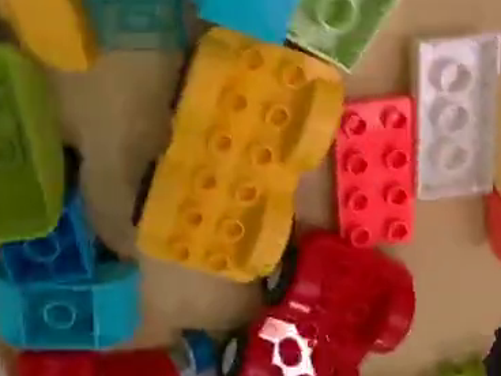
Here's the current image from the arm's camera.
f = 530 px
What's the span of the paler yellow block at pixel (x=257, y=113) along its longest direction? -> 9.2 cm
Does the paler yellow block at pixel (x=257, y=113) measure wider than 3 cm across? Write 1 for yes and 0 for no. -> 1
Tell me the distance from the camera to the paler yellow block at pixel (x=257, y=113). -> 19.5 cm
